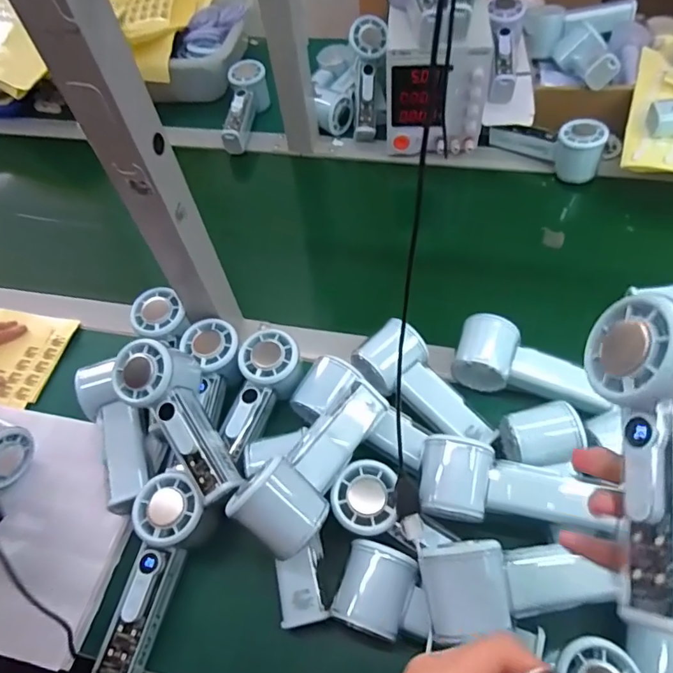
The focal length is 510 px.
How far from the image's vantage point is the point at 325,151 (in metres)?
0.753

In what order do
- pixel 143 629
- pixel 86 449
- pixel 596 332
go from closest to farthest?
1. pixel 596 332
2. pixel 143 629
3. pixel 86 449

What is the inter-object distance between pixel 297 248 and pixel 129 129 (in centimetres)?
59.6

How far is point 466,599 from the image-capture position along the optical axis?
337 mm

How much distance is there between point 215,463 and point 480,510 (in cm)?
21.4

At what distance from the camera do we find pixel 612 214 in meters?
0.681

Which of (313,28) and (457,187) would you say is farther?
(313,28)

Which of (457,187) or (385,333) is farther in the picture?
(457,187)

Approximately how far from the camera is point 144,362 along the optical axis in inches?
17.18

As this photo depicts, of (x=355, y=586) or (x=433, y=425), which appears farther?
(x=433, y=425)

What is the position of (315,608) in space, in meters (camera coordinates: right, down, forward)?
(-0.016, 0.210, 0.390)

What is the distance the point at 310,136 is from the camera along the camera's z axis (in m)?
0.735

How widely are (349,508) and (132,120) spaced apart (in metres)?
0.324

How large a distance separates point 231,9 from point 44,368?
66.7 cm

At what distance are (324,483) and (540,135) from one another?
55.5 centimetres

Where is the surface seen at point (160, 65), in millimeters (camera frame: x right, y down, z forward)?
(-261, -402, 761)

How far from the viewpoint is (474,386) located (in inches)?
19.53

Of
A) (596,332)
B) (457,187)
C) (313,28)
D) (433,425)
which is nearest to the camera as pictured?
(596,332)

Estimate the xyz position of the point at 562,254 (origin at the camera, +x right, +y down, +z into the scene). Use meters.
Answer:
(0.337, -0.122, 0.745)

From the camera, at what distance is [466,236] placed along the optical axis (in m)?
0.785

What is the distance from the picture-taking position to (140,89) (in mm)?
347

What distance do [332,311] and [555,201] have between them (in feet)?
1.493

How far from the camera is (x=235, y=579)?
0.472 m
